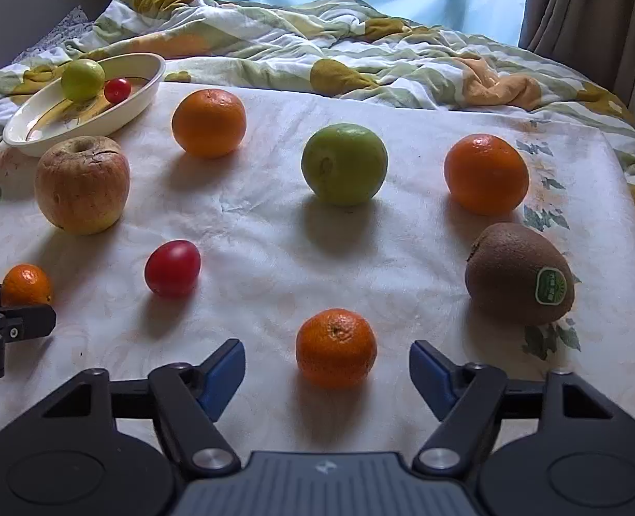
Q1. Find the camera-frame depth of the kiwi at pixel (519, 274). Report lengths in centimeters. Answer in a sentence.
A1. It's 16.3 cm away.

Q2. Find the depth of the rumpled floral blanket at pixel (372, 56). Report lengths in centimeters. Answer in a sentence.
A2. It's 85.7 cm away.

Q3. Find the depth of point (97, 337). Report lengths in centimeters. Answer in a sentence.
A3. It's 18.3 cm away.

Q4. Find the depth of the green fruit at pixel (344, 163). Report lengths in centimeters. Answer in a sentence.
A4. It's 21.7 cm away.

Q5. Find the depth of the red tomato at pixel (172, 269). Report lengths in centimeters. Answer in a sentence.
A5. It's 18.8 cm away.

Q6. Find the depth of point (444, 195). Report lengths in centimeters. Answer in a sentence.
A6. It's 24.9 cm away.

